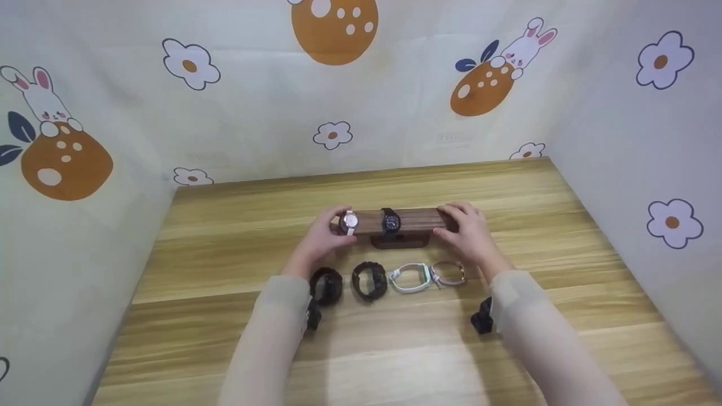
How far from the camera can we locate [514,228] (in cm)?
66.0

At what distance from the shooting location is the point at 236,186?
761mm

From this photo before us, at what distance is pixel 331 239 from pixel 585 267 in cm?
51.3

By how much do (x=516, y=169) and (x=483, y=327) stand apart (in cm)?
46.6

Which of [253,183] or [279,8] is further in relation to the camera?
[253,183]

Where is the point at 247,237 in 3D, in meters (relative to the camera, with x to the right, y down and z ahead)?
(-0.259, 0.080, 0.645)

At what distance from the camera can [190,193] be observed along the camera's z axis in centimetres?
75.1

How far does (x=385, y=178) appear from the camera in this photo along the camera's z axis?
75.4cm

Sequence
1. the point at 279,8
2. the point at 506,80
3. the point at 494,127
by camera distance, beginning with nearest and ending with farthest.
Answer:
the point at 279,8 < the point at 506,80 < the point at 494,127

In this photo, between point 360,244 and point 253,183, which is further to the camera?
point 253,183

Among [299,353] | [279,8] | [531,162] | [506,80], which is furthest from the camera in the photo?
[531,162]

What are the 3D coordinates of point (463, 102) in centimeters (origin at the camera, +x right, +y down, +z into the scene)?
(20.8, -20.9, 63.0)

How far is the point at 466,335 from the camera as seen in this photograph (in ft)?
1.739

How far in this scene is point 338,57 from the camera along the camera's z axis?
1.600 feet

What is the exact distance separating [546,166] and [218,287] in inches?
32.90

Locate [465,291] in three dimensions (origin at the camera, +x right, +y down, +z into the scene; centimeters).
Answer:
(19.8, 17.8, 58.1)

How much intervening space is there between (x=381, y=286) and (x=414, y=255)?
0.403 feet

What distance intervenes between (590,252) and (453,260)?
0.944ft

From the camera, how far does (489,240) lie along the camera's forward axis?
1.687 ft

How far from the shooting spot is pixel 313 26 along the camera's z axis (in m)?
0.447

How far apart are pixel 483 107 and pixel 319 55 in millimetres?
376

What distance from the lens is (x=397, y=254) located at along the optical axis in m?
0.634

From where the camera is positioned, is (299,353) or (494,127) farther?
(494,127)
